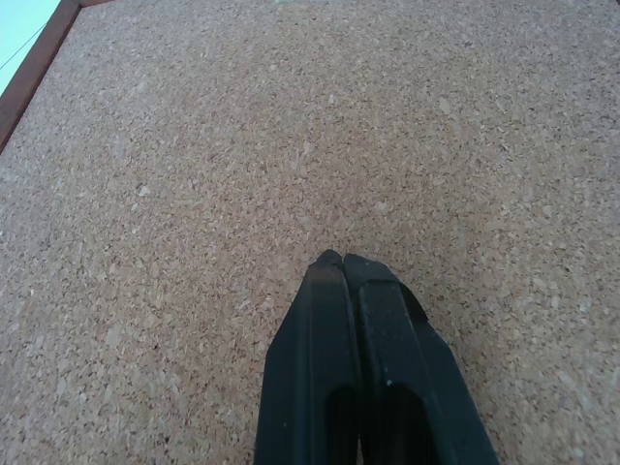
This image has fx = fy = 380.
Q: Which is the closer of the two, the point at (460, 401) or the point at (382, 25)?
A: Between the point at (460, 401) and the point at (382, 25), the one that comes first in depth is the point at (460, 401).
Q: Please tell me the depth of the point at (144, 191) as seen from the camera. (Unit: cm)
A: Measured from the camera, the point at (144, 191) is 13.9 cm away.
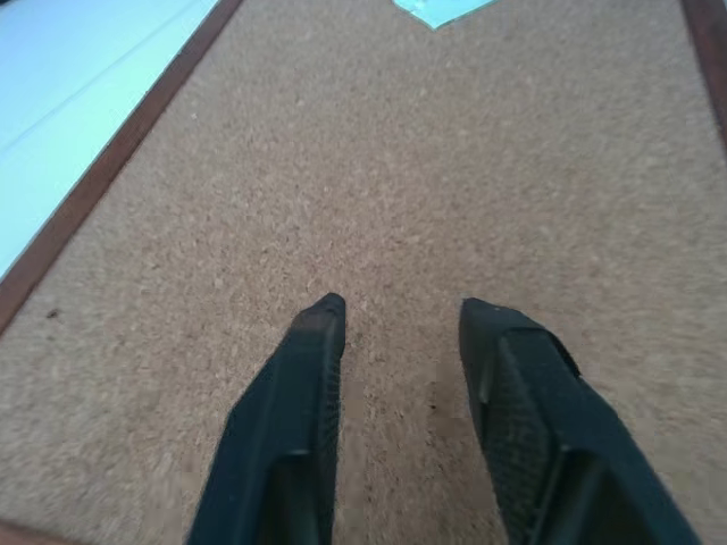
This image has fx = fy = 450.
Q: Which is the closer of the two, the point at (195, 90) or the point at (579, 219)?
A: Between the point at (195, 90) and the point at (579, 219), the one that comes first in depth is the point at (579, 219).
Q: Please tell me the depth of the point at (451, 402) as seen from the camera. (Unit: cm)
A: Measured from the camera, the point at (451, 402) is 13.0 cm away.
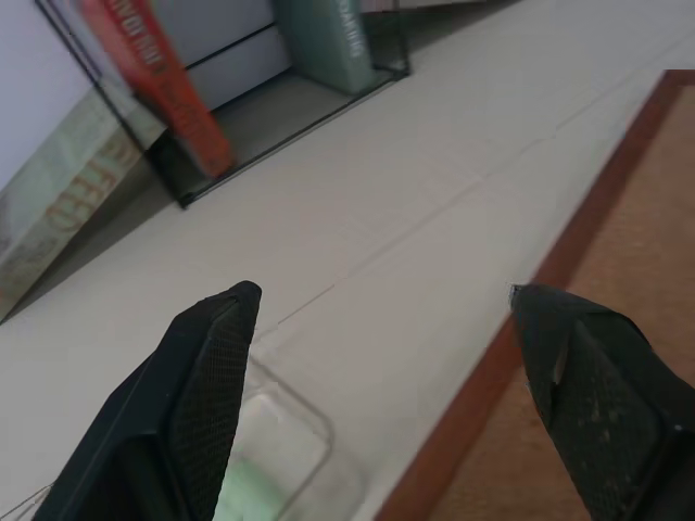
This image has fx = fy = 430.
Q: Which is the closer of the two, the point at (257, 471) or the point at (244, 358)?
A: Between the point at (257, 471) and the point at (244, 358), the one that comes first in depth is the point at (244, 358).
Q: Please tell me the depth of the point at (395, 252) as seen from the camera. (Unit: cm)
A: Measured from the camera, the point at (395, 252) is 31.1 cm away.
